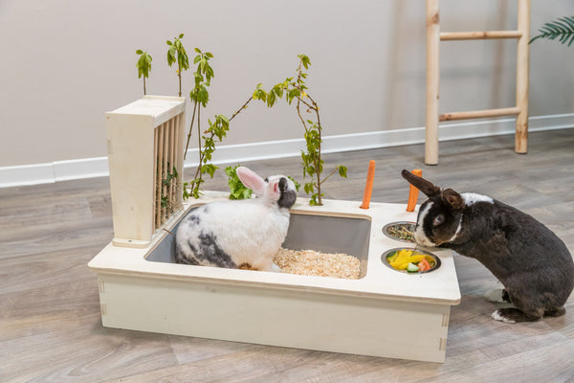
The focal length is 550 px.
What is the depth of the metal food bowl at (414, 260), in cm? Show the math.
Edges: (382, 260), (439, 260)
True size ≈ 14.0 cm
Size in pixels = 439 − 382 = 57 px
Depth = focal length × true size ÷ size in pixels = 550 × 14.0 ÷ 57 = 135.1 cm
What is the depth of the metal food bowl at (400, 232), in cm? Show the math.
Edges: (382, 230), (414, 231)
True size ≈ 8.7 cm
Size in pixels = √((414 − 382)² + (231 − 230)²) = 32 px
Depth = focal length × true size ÷ size in pixels = 550 × 8.7 ÷ 32 = 149.5 cm
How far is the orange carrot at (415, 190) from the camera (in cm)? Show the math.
Edges: (417, 168), (411, 212)
True size ≈ 12.4 cm
Size in pixels = √((417 − 411)² + (212 − 168)²) = 44 px
Depth = focal length × true size ÷ size in pixels = 550 × 12.4 ÷ 44 = 155.0 cm
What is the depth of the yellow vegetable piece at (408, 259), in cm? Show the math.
Edges: (386, 258), (424, 258)
True size ≈ 9.2 cm
Size in pixels = 424 − 386 = 38 px
Depth = focal length × true size ÷ size in pixels = 550 × 9.2 ÷ 38 = 133.2 cm
